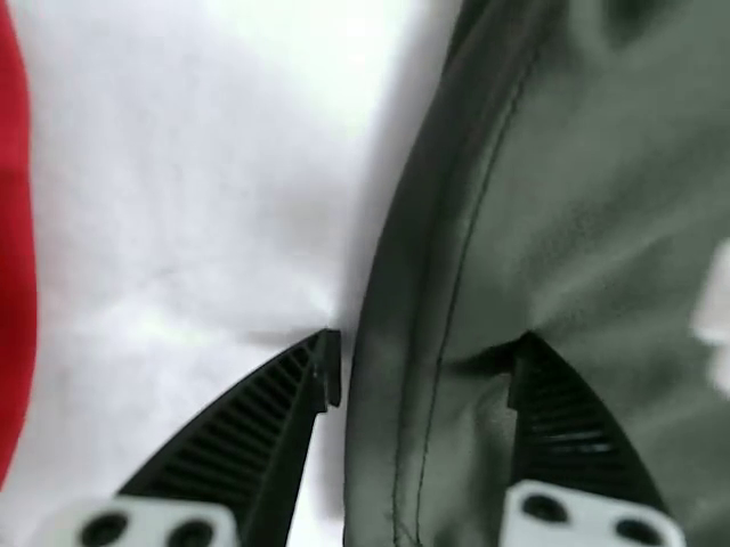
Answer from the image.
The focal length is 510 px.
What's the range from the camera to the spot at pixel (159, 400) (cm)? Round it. It's about 13 centimetres away.
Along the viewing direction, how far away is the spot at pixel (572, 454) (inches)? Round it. It's 3 inches away.
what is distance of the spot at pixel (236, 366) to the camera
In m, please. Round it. Its depth is about 0.13 metres.
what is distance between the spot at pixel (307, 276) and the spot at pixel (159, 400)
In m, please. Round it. Just about 0.05 metres.
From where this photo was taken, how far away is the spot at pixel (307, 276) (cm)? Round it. Depth: 12 centimetres.
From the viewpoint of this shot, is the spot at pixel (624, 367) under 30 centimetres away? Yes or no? yes
